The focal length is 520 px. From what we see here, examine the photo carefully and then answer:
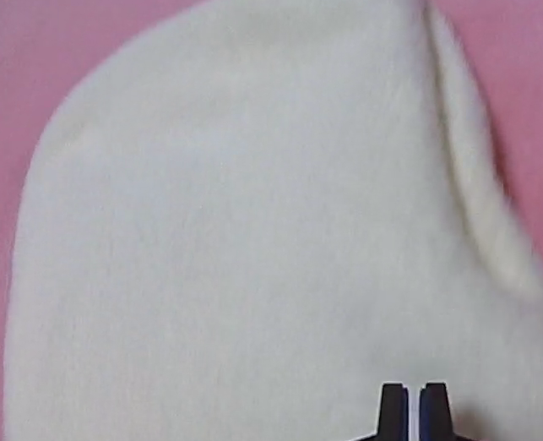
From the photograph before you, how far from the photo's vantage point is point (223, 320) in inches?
6.94

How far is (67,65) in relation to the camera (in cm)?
46.0

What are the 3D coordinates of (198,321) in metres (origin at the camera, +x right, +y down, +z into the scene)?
(-0.027, 0.035, 0.182)

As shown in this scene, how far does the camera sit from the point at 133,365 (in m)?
0.19

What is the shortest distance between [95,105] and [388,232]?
20.4 cm

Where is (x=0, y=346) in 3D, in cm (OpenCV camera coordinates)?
(-21.4, 8.8, 35.1)

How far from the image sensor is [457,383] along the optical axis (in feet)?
0.41

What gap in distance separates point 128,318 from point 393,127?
0.12 metres

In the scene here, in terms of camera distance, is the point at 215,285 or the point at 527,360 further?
the point at 215,285

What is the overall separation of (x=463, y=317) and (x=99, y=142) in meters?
0.21

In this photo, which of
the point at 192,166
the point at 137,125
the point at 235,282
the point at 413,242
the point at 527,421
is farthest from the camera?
the point at 137,125

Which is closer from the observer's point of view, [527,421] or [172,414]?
[527,421]

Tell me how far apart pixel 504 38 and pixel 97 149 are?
21.0 centimetres

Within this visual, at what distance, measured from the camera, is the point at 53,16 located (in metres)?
0.56

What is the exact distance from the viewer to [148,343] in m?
0.19

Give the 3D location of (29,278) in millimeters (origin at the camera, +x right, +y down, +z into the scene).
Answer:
(-129, 27, 249)

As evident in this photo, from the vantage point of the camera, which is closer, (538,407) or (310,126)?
(538,407)

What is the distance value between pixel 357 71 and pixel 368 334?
0.10 m

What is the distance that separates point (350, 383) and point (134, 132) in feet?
0.55

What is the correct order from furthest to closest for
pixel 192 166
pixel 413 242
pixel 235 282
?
pixel 192 166, pixel 235 282, pixel 413 242

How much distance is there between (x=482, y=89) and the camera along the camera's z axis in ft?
0.70

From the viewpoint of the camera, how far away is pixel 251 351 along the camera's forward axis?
165 mm

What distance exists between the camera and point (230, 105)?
0.22 meters
